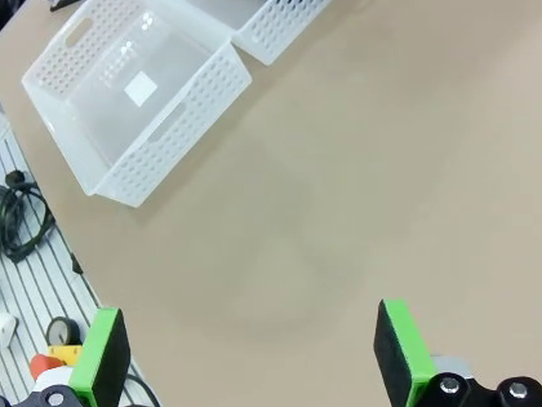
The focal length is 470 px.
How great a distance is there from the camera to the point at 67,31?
1.919 ft

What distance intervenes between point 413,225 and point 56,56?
0.528 metres

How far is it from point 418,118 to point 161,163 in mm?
265

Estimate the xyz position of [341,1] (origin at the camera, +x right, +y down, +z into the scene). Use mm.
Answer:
(81, -224, 488)

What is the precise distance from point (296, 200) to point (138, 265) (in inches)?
7.20

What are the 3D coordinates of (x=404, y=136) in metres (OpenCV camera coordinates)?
(0.120, -0.059, 0.404)

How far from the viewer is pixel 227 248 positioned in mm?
441

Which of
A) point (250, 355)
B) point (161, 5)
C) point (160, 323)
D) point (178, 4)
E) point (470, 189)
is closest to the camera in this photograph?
point (470, 189)

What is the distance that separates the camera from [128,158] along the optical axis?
44.4 centimetres

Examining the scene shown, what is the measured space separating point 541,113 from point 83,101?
0.571 meters

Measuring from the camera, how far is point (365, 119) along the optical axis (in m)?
0.427

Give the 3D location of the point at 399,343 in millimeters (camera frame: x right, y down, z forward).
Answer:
(33, 36, 114)

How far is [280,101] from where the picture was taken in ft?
1.554

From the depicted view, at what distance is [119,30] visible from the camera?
630 millimetres

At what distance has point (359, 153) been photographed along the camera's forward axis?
16.45 inches

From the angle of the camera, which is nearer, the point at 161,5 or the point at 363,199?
the point at 363,199

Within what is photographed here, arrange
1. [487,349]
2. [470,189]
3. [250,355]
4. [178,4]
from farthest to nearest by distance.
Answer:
[178,4] → [250,355] → [470,189] → [487,349]

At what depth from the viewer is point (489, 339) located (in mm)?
320

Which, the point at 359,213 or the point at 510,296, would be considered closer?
the point at 510,296

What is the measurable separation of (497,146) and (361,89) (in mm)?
142

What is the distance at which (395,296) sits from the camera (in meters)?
0.362

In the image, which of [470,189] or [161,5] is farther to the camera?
[161,5]

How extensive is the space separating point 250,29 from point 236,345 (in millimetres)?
300
